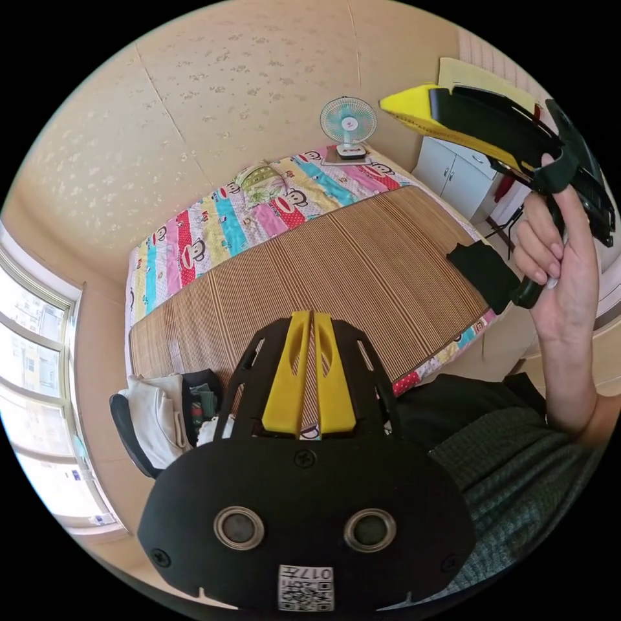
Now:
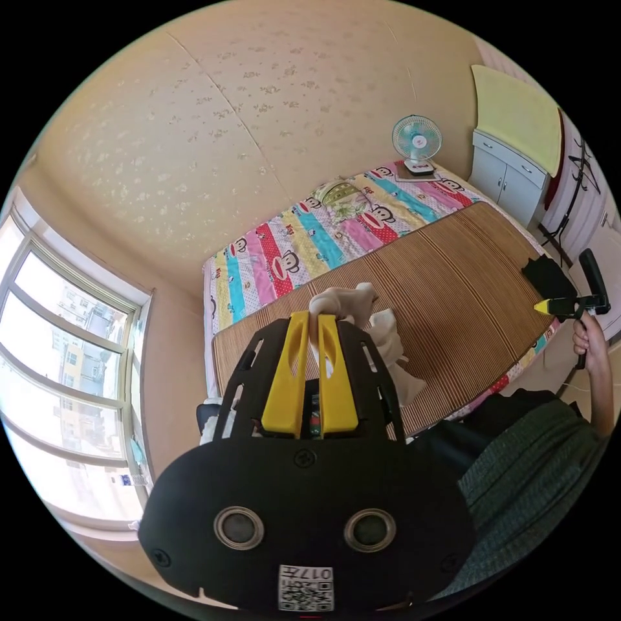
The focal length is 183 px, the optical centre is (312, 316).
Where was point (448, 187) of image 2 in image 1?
[377, 170]
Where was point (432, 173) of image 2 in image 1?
[363, 157]
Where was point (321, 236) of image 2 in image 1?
[231, 222]
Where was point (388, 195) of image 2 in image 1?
[308, 178]
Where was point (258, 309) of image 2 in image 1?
[165, 300]
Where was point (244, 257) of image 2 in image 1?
[162, 246]
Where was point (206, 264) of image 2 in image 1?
[131, 254]
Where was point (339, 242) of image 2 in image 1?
[246, 228]
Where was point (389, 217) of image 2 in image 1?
[302, 200]
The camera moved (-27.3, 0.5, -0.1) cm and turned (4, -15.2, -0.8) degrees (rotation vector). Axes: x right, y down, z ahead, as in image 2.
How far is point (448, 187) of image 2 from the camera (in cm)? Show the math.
Match in image 1: (377, 170)
Lens distortion: too large to triangulate
Depth by eye ≈ 89.1 cm
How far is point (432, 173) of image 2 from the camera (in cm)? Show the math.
Match in image 1: (363, 157)
Lens distortion: too large to triangulate
Depth by eye ≈ 98.8 cm
